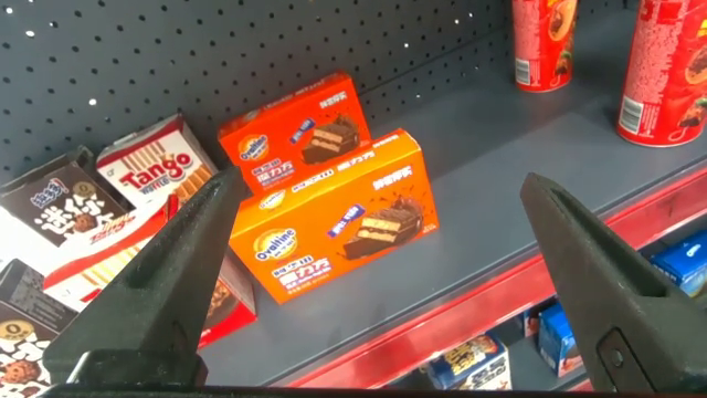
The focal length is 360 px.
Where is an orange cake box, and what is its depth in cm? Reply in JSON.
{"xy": [329, 222], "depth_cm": 30.9}
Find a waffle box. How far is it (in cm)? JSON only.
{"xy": [156, 165], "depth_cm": 40.3}
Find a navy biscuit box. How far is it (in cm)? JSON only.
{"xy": [556, 338], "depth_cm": 54.7}
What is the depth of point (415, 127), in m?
0.500
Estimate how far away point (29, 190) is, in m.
0.386
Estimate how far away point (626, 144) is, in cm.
36.5
